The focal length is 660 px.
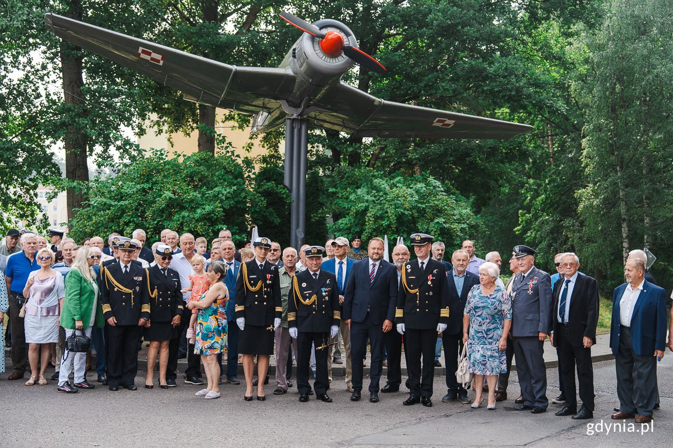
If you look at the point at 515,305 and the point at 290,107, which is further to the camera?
the point at 290,107

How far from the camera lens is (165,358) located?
8727 mm

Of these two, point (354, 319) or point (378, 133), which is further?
point (378, 133)

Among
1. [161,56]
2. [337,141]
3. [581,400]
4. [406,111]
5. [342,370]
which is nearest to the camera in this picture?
[581,400]

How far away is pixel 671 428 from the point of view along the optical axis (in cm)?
675

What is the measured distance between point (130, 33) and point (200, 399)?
47.9 feet

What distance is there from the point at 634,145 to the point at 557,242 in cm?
725

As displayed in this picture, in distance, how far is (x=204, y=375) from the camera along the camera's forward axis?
31.6ft

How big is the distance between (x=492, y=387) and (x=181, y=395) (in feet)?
12.4

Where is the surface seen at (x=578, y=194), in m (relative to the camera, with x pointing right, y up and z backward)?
(11.23, 1.39, -30.55)

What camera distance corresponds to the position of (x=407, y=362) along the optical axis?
319 inches

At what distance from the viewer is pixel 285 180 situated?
1700 cm

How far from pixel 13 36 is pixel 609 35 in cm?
2399

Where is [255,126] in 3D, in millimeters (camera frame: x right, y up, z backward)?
(-2406, 2906, -19547)

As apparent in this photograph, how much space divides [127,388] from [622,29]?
27742mm

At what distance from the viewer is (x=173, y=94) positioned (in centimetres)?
2306

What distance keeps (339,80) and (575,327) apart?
9438mm

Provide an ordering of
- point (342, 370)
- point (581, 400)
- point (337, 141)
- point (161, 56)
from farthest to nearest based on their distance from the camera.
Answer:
point (337, 141) > point (161, 56) > point (342, 370) > point (581, 400)

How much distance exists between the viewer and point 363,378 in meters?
9.59

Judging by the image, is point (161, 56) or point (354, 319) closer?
point (354, 319)

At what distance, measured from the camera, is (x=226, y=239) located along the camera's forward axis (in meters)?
10.5

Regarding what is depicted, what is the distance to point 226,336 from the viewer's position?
322 inches

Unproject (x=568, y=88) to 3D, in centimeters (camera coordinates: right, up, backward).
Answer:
(1097, 641, -3116)
